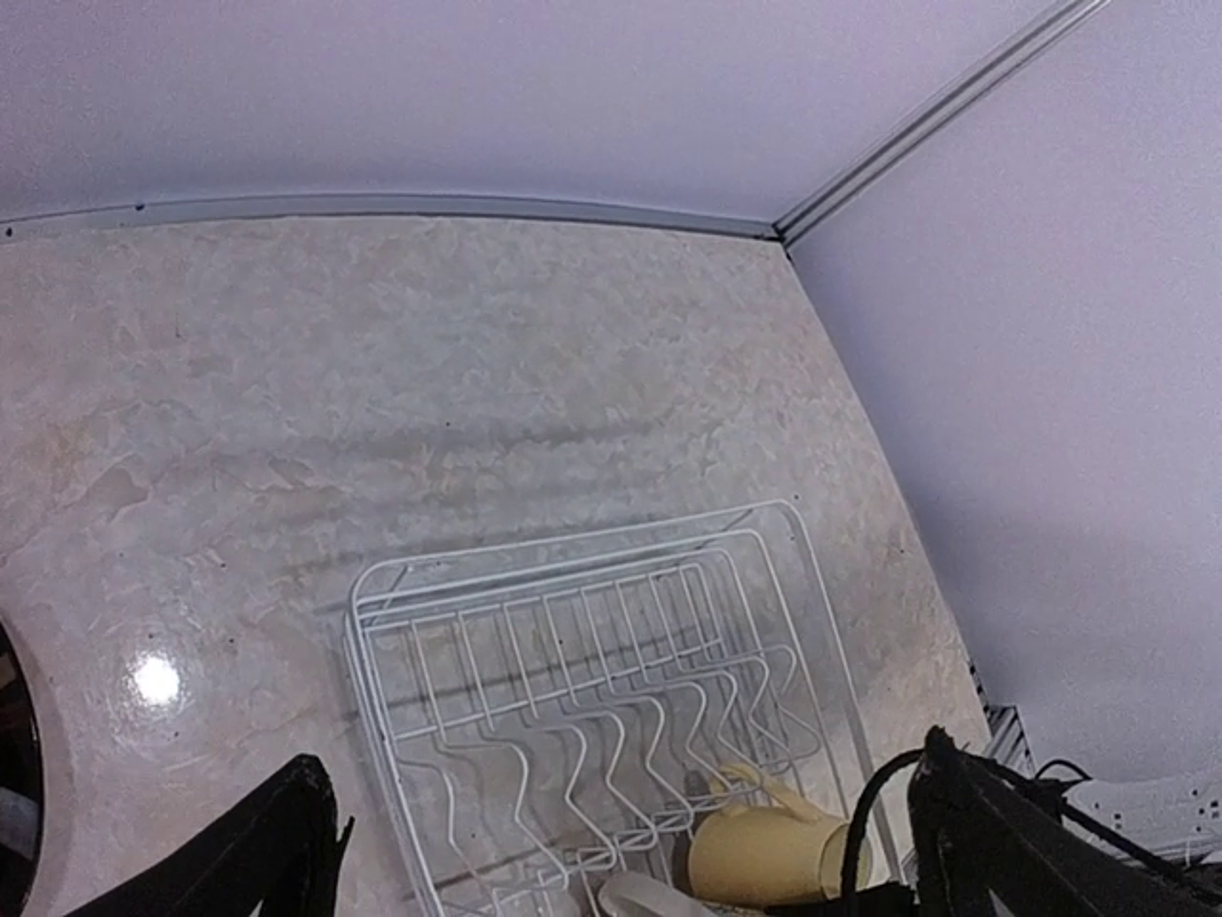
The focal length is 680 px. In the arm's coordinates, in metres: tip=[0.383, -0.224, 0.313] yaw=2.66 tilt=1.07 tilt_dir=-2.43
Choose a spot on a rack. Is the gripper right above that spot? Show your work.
Rack: pixel (558, 688)
Going straight down, the gripper lands at: (309, 780)
Gap right in the image ≈ 0.158 m
Gap up in the image ≈ 0.074 m
Image right, in the arm's axes = (cos(yaw), sin(yaw)) = (cos(2.66), sin(2.66)) = (-0.886, 0.463)
Image up, in the arm's axes = (-sin(yaw), cos(yaw)) = (-0.463, -0.886)
Move = gap right × image right + gap up × image up = 0.158 × (-0.886, 0.463) + 0.074 × (-0.463, -0.886) = (-0.174, 0.008) m
New position = tip + move = (0.383, -0.224) + (-0.174, 0.008) = (0.209, -0.216) m
Length of the move = √((-0.174)² + 0.008²) = 0.174 m
Lined up (within 0.02 m)? 0.174 ≥ 0.02, so no
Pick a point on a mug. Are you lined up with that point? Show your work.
Mug: pixel (757, 854)
Going straight down, the gripper lands at: (309, 780)
Gap right in the image ≈ 0.262 m
Gap up in the image ≈ -0.044 m
Image right, in the arm's axes = (cos(yaw), sin(yaw)) = (cos(2.66), sin(2.66)) = (-0.886, 0.463)
Image up, in the arm's axes = (-sin(yaw), cos(yaw)) = (-0.463, -0.886)
Move = gap right × image right + gap up × image up = 0.262 × (-0.886, 0.463) + (-0.044) × (-0.463, -0.886) = (-0.212, 0.160) m
New position = tip + move = (0.383, -0.224) + (-0.212, 0.160) = (0.171, -0.064) m
Length of the move = √((-0.212)² + 0.160²) = 0.266 m
Lined up (within 0.02 m)? 0.266 ≥ 0.02, so no
